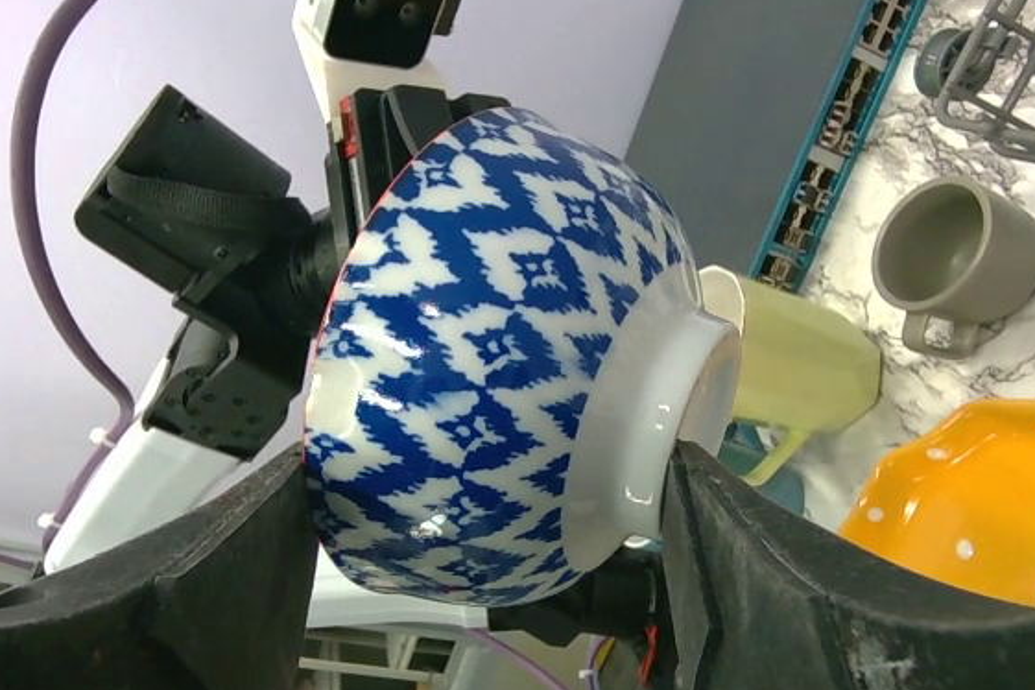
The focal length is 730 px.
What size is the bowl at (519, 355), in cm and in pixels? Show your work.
Physical span: about 9.6 cm
Opposite edges: (405, 593), (630, 169)
Span in the image = sqrt((630 - 405)^2 + (593 - 169)^2) = 480 px
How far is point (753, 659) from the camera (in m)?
0.094
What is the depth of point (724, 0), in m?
0.622
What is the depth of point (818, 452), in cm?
45.3
